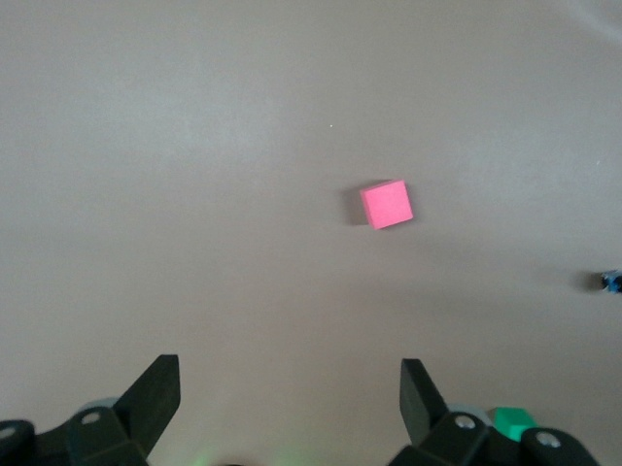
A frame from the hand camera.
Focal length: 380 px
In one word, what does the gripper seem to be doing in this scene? Reaching
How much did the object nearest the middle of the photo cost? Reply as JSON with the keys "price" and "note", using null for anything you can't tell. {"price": null, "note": "The photo doesn't show what it cost, so I can't tell."}
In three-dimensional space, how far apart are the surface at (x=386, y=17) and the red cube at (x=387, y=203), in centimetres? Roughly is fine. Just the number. 28
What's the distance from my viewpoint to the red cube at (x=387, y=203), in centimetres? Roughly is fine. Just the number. 56
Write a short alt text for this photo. Robot gripper above a pink cube on a plain grey surface
